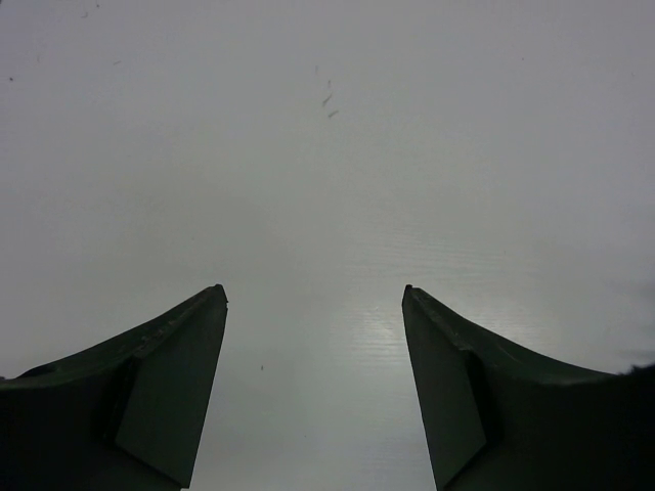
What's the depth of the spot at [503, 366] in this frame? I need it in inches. 2.9in
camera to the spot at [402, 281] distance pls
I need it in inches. 14.7in
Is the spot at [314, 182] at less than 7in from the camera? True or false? False
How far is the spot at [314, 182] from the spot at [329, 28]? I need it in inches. 7.5in
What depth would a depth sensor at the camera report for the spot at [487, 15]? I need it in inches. 18.5in
